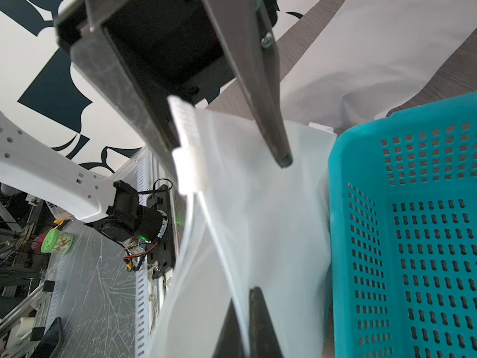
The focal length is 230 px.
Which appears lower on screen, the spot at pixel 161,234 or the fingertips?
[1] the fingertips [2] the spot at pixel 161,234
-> 1
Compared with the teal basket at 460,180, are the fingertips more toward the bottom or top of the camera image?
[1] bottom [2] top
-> 1
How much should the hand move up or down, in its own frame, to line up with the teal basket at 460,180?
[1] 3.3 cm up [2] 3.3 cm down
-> 2
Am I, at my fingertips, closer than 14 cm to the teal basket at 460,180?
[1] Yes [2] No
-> 2
